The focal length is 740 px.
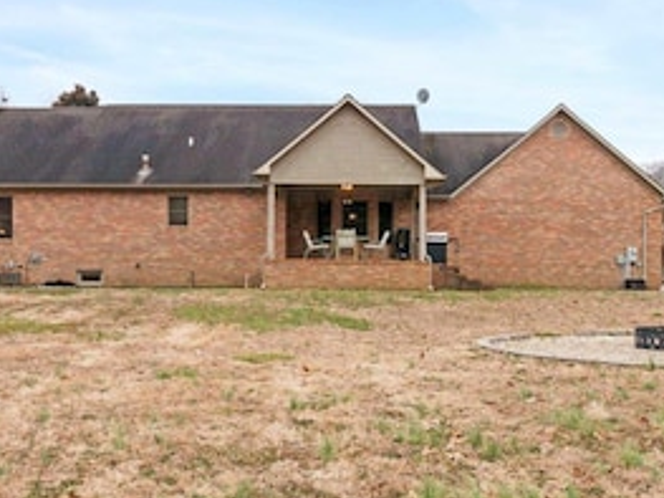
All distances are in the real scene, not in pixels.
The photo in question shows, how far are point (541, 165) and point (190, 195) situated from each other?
1175 cm

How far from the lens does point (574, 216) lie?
82.8ft

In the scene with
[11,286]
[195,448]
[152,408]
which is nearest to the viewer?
[195,448]

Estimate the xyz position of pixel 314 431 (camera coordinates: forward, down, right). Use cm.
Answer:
(575, 143, -14)

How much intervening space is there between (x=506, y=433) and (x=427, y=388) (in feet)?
5.70

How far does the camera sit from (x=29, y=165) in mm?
25313

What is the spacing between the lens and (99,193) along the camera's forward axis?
971 inches

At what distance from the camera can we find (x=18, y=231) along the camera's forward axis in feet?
81.1

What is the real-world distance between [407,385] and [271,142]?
19.8m

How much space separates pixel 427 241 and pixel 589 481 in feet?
67.8

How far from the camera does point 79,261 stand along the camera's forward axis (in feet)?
80.8

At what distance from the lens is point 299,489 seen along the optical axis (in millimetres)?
4508

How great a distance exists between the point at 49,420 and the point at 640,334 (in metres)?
7.63

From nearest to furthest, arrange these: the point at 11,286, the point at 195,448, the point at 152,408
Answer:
the point at 195,448 < the point at 152,408 < the point at 11,286

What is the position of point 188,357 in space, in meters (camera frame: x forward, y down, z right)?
(9.45, 1.40, -1.85)

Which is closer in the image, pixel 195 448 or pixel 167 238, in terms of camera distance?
pixel 195 448

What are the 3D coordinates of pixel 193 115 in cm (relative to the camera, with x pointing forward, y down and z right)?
(2778, -492, -519)

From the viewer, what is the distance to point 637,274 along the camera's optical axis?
25162 millimetres

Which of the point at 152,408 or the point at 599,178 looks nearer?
the point at 152,408

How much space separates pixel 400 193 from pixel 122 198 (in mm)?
9231

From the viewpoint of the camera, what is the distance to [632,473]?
15.6 feet

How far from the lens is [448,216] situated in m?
25.4
